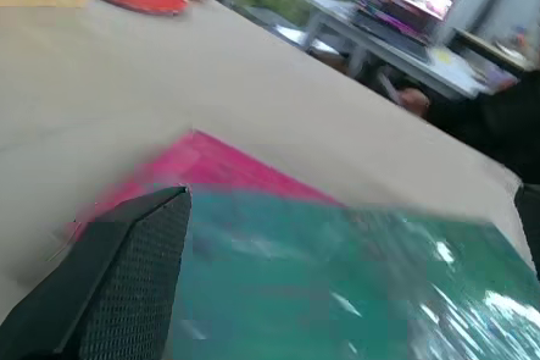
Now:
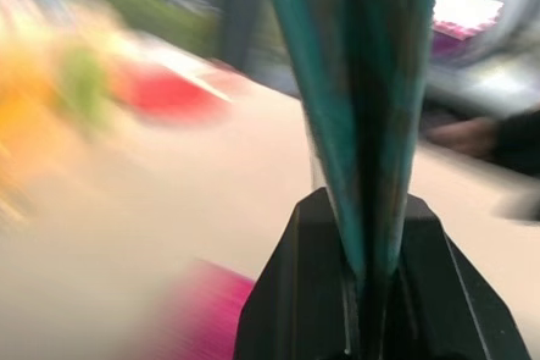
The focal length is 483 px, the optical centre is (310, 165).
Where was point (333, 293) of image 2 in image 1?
on the gripper
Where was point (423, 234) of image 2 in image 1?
on the gripper
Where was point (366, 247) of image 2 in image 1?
moved
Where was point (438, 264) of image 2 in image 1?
on the gripper
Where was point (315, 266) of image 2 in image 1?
on the gripper
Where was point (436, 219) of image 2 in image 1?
on the gripper
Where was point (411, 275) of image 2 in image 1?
on the gripper
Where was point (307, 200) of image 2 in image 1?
on the gripper
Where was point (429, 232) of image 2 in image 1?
on the gripper
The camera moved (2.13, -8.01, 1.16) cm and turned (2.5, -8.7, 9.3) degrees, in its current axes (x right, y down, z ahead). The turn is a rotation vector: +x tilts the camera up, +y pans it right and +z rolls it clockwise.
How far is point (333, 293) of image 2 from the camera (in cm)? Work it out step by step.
Same point in image 1: it moves with the camera, so can't triangulate
Depth ≈ 6.2 cm
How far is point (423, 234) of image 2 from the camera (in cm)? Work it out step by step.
Same point in image 1: it moves with the camera, so can't triangulate
Depth ≈ 6.9 cm
